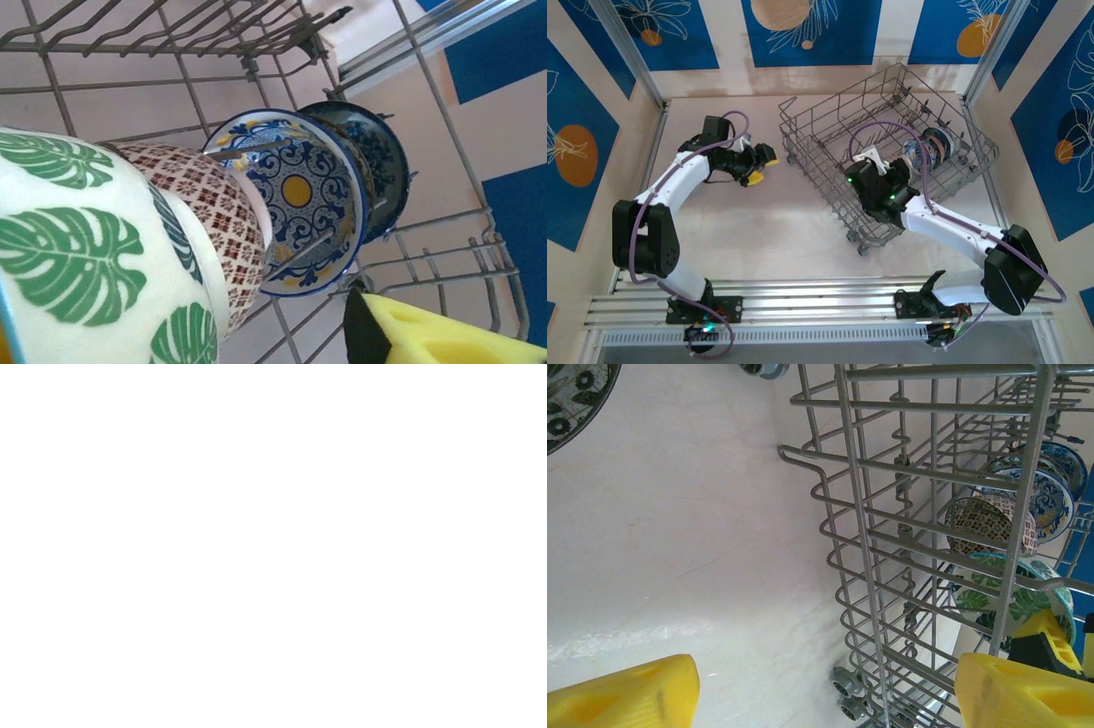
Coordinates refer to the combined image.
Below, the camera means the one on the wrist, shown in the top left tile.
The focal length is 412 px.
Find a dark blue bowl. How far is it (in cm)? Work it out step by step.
Pixel: (379, 163)
Endpoints: (335, 101), (396, 219)
Apparent size = sqrt((396 - 335)^2 + (219 - 101)^2) = 133 px
Physical size ≈ 9.9 cm
Distance from the camera = focal length * physical size / apparent size = 412 * 9.9 / 133 = 30.7 cm
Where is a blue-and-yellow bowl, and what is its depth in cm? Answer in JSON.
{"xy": [301, 196], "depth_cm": 29.5}
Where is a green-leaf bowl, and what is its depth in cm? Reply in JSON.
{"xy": [86, 273], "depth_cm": 6.5}
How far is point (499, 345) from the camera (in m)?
0.07
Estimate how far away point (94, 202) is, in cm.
7.5
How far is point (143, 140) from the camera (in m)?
0.29
